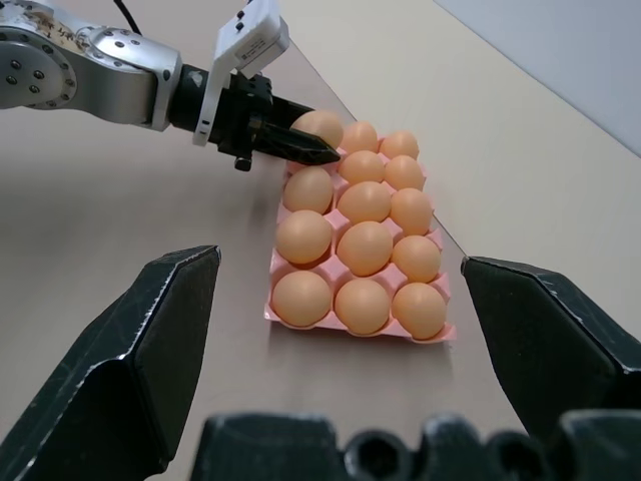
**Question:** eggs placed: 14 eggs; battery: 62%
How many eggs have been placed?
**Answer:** 14 eggs

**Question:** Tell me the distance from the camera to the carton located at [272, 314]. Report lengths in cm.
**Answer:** 27.3 cm

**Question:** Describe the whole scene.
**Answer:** A pink tray filled with rows of light brown eggs sits on a pale surface. A silver robot arm with a black gripper reaches in from the upper left and is at an egg in the far corner. The dark fingers of the camera's own gripper show at the left and right edges.

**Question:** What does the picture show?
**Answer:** A robot arm with a black gripper reaches toward eggs in a pink tray, seen from between another gripper's dark fingers.

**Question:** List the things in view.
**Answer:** Eggs, pink tray, robot arm, grippers, pale surface

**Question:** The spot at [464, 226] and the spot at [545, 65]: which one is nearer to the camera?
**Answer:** the spot at [464, 226]

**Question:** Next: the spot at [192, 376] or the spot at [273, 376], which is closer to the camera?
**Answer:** the spot at [192, 376]

